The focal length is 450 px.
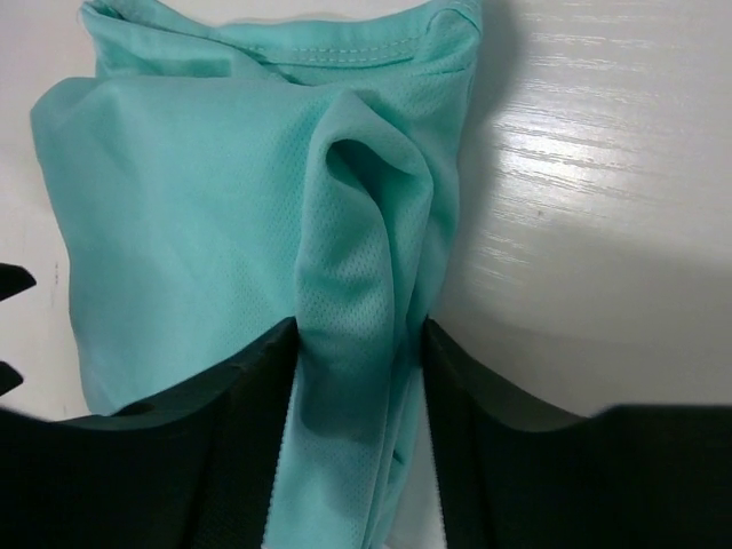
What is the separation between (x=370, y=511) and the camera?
143 millimetres

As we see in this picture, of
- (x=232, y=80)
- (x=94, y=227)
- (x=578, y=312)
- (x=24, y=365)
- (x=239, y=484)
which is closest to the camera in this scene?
(x=239, y=484)

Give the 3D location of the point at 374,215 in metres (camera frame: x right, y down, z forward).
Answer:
(0.000, -0.014, 0.114)

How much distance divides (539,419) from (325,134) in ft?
0.241

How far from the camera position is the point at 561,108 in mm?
115

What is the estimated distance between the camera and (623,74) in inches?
4.15

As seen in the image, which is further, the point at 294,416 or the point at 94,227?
the point at 94,227

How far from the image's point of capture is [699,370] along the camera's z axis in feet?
0.359

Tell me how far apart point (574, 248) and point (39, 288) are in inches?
15.58

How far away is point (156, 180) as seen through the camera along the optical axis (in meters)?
0.162

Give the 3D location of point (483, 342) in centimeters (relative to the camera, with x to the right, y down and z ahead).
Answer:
(3.4, 2.2, 14.2)

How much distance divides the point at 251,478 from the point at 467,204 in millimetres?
93

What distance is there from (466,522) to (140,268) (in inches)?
6.28

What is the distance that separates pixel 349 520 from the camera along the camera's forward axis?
0.139 meters

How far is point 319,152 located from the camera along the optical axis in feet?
0.340

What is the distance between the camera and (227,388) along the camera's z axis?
0.088 meters

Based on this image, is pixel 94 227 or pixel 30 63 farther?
pixel 30 63

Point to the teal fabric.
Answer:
(195, 195)
